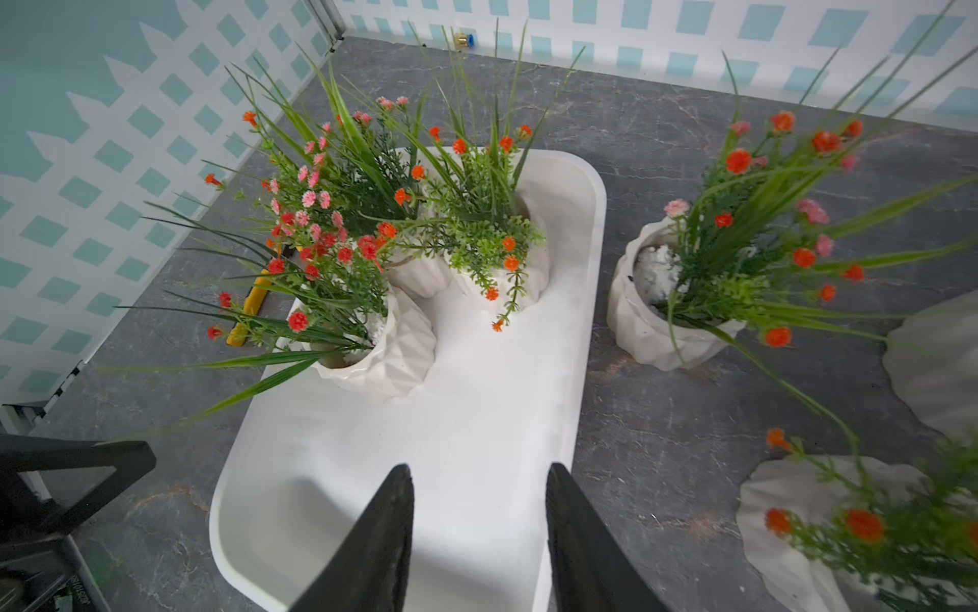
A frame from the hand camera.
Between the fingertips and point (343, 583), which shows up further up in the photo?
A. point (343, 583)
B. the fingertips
B. the fingertips

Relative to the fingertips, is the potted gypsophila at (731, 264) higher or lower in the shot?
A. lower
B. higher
B. higher

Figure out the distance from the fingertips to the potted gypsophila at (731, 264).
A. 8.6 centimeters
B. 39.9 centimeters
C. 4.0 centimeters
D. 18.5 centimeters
D. 18.5 centimeters

